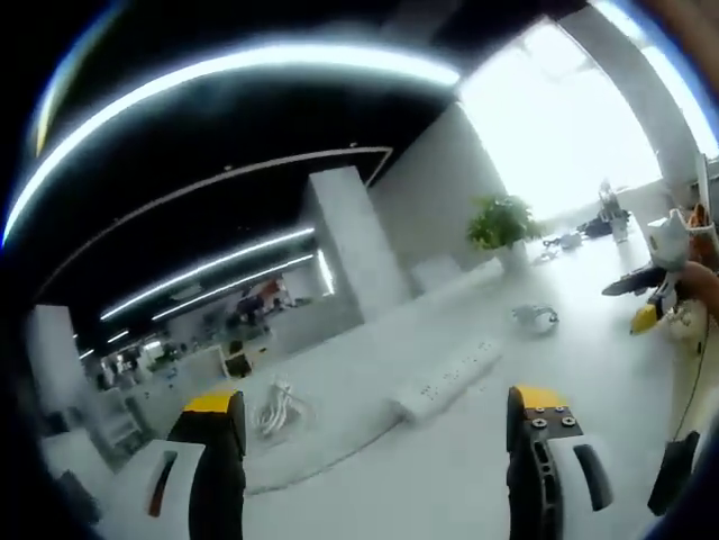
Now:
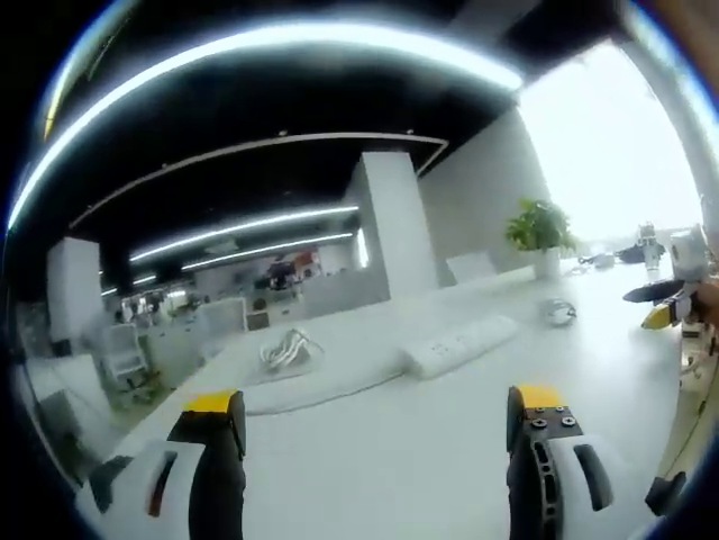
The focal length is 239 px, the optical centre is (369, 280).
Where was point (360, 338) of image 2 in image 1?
[343, 381]
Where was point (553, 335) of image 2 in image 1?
[539, 346]
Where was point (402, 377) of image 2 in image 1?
[396, 428]
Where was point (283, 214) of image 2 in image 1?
[241, 248]
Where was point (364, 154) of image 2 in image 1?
[311, 175]
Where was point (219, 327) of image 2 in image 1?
[200, 379]
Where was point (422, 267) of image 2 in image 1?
[388, 277]
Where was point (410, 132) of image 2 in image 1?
[353, 145]
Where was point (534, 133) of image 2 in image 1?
[479, 125]
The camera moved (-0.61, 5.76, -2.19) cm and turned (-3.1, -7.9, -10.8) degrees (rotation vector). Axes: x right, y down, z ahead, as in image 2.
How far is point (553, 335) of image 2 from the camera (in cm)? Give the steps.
Match in image 1: (539, 346)
Lens distortion: too large to triangulate
Estimated depth: about 29.5 cm
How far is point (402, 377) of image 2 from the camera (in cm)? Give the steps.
Match in image 1: (396, 428)
Lens distortion: too large to triangulate
Estimated depth: about 30.7 cm
